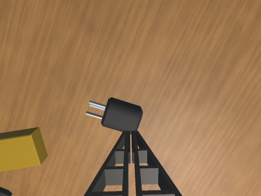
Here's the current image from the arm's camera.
Give me the depth of point <111, 4>. 18.0 centimeters
how far is point <48, 73> from the charger at <118, 114> in real life 9.0 centimeters
I'd like the distance from the camera to point <34, 133>. 19.8 centimeters
Guess how far the charger at <118, 114> is from the lens. 18.2 centimeters
